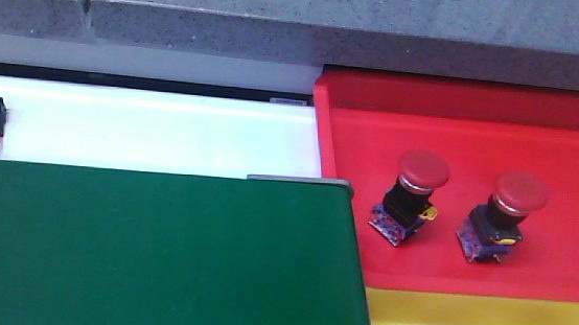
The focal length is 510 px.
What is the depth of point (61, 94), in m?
0.505
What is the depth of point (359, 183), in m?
0.473
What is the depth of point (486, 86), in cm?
50.6
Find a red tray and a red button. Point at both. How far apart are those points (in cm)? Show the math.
Red tray: at (489, 129), depth ≈ 53.5 cm
Red button: at (424, 168), depth ≈ 38.4 cm
Offset in the image plane ≈ 13.4 cm
Depth offset = 53.5 - 38.4 = 15.1 cm
Distance = √(offset in the image plane² + depth offset²) = √(13.4² + 15.1²) = 20.2 cm
